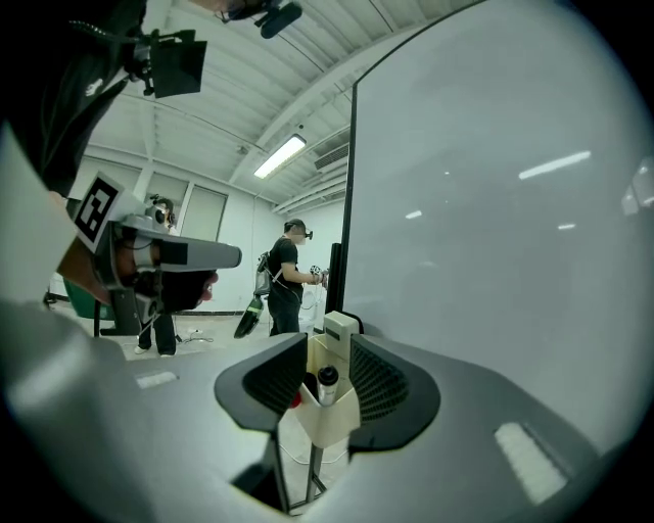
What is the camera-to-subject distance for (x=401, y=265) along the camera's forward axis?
0.194 m

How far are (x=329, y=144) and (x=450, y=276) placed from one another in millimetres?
2407

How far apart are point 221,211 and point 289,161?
1.994 meters

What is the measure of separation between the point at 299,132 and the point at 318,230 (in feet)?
6.044

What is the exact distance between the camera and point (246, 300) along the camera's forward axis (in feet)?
10.788

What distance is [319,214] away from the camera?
320.8 centimetres

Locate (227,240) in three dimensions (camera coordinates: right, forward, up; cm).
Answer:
(-224.7, 305.3, 42.0)

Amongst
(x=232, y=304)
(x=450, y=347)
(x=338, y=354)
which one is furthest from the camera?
(x=232, y=304)

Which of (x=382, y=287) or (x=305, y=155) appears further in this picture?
(x=305, y=155)

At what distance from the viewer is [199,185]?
2.562 meters

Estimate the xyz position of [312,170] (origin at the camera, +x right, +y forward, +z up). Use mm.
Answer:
(-292, 2515, 1596)

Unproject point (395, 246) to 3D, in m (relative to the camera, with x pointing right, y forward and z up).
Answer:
(0.093, 0.203, 0.018)

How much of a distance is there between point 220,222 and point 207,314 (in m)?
2.010

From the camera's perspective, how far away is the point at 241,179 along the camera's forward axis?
2.795 meters

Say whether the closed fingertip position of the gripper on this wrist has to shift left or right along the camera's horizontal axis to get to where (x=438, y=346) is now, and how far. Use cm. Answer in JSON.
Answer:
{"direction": "right", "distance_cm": 13.0}

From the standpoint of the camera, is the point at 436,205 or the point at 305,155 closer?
the point at 436,205

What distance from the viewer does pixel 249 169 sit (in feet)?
8.122

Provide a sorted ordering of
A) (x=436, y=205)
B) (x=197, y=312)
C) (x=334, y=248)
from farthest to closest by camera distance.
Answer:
(x=197, y=312), (x=334, y=248), (x=436, y=205)

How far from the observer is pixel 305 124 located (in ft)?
5.119

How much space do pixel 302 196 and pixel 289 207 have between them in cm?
70.4

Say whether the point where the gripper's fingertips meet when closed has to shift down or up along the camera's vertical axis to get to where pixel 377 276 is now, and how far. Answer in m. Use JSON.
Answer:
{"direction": "up", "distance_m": 0.028}

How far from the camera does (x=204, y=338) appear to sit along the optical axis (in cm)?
172.7

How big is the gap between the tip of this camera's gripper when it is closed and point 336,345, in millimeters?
107

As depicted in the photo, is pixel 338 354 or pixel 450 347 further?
pixel 338 354

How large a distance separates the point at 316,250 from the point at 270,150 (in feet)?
6.562

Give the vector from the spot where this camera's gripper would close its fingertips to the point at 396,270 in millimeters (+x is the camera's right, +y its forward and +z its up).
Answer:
(99, 91, 38)

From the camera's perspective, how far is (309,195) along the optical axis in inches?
112.87
